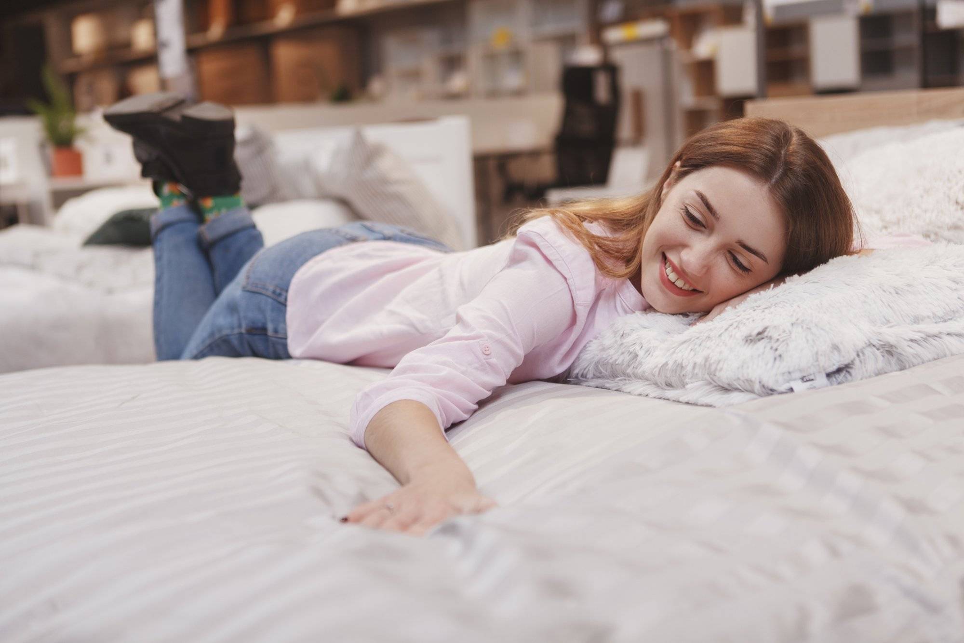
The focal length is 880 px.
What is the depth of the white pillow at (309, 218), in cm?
267.6
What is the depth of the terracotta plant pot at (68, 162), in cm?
465.6
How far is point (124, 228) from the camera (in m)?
2.773
